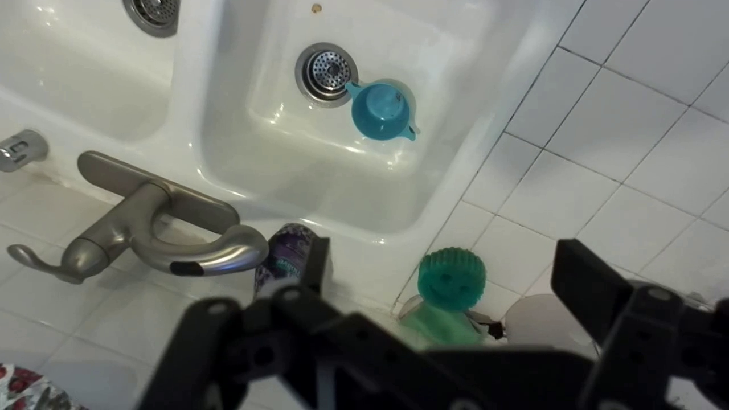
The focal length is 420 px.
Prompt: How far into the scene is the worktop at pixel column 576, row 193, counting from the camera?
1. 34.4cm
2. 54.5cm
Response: 2

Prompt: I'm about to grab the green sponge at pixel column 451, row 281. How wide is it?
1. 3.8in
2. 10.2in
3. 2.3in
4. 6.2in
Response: 1

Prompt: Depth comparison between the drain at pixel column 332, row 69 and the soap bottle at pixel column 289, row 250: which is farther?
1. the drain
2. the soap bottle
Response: 1

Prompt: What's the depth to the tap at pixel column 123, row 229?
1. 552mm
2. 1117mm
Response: 1

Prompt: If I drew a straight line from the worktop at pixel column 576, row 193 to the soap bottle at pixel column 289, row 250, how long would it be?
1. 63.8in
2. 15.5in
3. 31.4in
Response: 2

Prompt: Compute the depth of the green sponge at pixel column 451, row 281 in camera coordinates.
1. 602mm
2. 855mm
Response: 1

